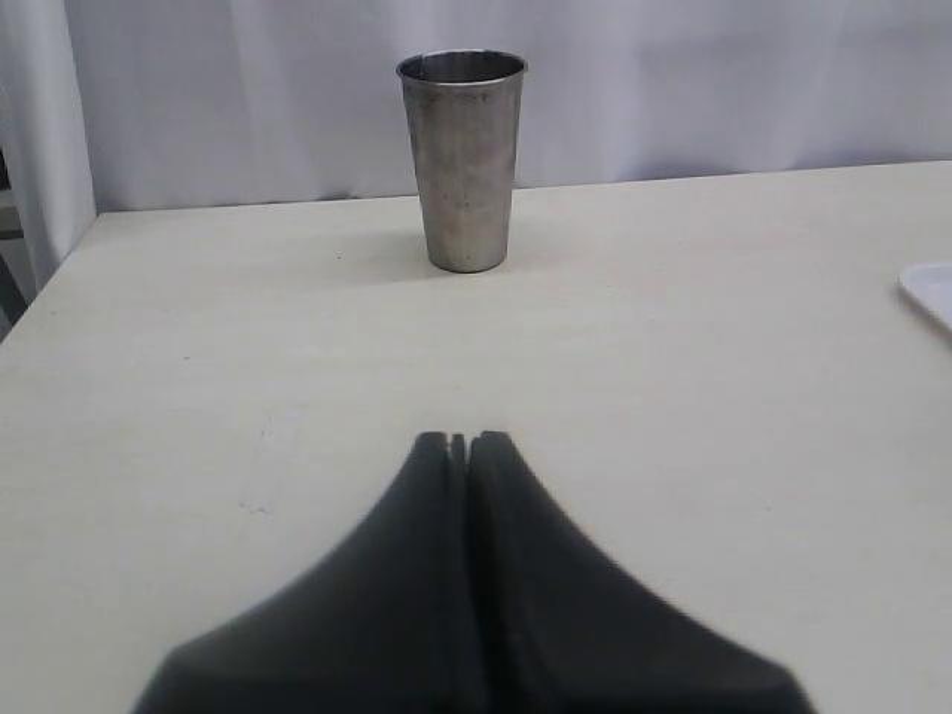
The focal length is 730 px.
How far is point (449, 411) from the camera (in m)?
0.413
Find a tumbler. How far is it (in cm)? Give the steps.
Position in the image: (463, 155)
Endpoints: (458, 51), (495, 266)
Span in the image = sqrt((495 - 458)**2 + (266 - 51)**2) = 218 px
Real span ~ 15.8 cm
Depth = focal length * real span / span in the image = 730 * 15.8 / 218 = 52.9 cm
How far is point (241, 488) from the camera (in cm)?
36.8
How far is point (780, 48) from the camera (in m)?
0.645
